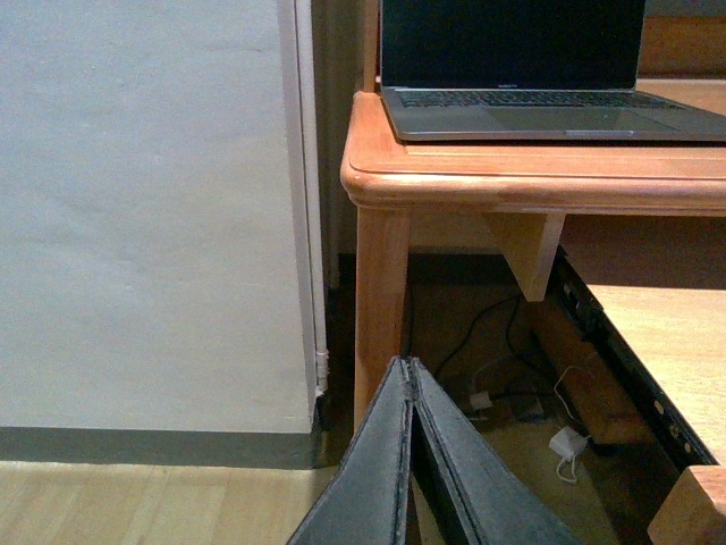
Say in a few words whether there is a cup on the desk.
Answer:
No, there's no cup.
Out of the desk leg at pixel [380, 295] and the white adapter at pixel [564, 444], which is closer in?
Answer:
The desk leg is closer to the camera.
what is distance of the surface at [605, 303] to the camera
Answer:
Close to 285 millimeters.
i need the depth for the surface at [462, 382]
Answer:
Its depth is about 1164 millimeters.
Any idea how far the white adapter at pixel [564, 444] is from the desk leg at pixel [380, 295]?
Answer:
Somewhere around 831 millimeters.
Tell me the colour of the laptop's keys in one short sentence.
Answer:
The laptop's keys are black.
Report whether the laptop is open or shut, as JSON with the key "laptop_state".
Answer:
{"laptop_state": "open"}
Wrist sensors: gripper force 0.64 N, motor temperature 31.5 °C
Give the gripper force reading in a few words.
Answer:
0.64 N
